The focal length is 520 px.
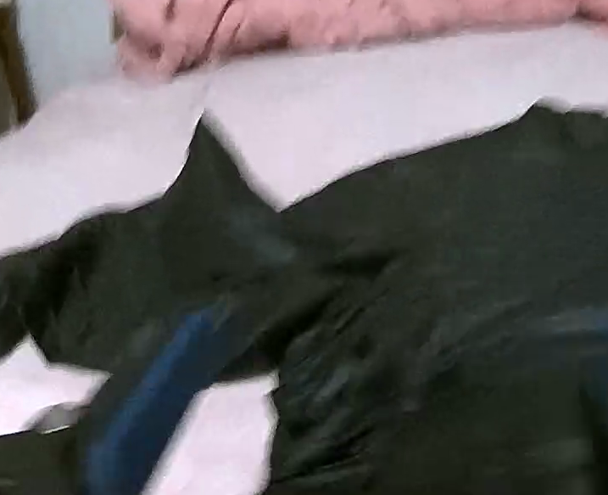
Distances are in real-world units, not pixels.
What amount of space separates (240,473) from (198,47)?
0.85 metres

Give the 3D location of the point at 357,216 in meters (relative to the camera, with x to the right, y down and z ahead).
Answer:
(0.038, -0.022, 0.371)

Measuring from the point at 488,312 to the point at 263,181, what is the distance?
11.08 inches

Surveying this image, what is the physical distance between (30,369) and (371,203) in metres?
0.27

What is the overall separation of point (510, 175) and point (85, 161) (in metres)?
0.49

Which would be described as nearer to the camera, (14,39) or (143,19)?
(143,19)

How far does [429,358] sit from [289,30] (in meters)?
0.81

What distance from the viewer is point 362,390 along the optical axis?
0.760 feet

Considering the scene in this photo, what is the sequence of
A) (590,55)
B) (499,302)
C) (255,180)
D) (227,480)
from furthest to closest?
(590,55), (255,180), (499,302), (227,480)

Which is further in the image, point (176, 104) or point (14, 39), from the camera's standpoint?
point (14, 39)

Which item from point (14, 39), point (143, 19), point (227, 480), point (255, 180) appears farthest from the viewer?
point (14, 39)

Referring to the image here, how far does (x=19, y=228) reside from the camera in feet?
1.56

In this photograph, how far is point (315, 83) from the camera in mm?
740

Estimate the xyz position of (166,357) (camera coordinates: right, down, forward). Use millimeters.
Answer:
(-28, 22, 100)

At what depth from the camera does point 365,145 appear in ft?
1.72

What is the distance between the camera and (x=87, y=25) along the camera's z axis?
1310mm

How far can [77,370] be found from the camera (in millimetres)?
296

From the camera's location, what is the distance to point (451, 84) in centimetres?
64.9

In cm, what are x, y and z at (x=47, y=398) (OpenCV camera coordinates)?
(-15.7, 9.4, 27.8)

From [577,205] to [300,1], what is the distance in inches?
29.43

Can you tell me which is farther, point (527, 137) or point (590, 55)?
point (590, 55)

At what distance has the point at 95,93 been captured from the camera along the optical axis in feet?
3.03

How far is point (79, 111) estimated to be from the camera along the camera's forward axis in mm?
828
